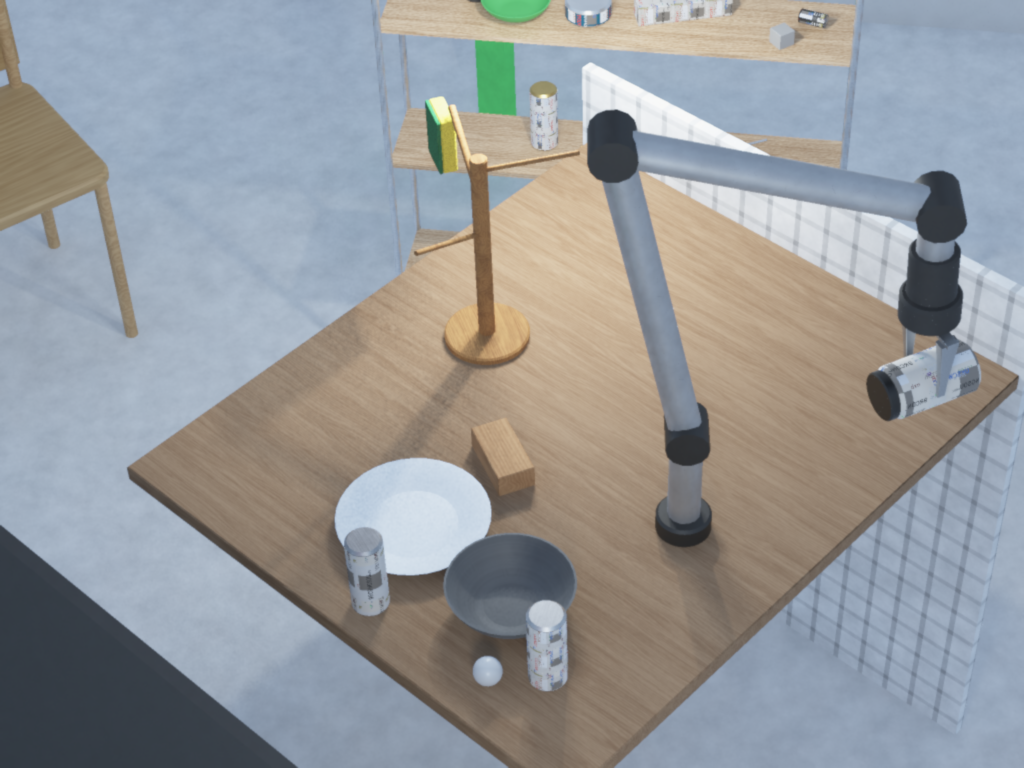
Of point (x=310, y=629) and the sponge @ (x=441, y=135), the camera is farther from point (x=310, y=629).
The z-distance from the camera to the plate @ (x=416, y=512) is 3.1m.
As far as I can tell, point (x=873, y=636) is 3.9m from the camera.
The distance between the lens and the ball @ (x=487, y=671) is 2.8m.
